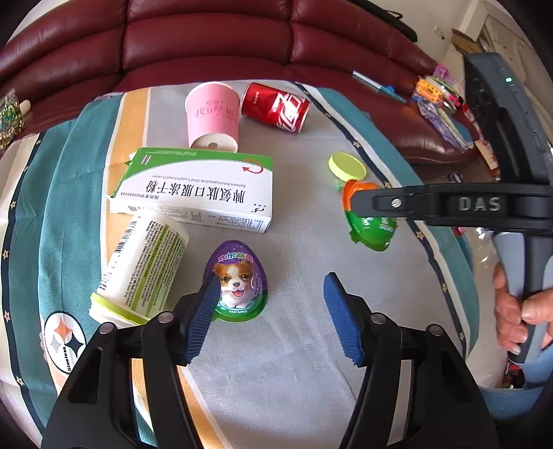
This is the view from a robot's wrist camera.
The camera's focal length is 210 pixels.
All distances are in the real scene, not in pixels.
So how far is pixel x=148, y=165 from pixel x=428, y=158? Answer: My estimate is 104.2 centimetres.
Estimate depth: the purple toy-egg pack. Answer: Depth: 15.1 centimetres.
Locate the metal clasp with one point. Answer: This photo doesn't show any metal clasp.
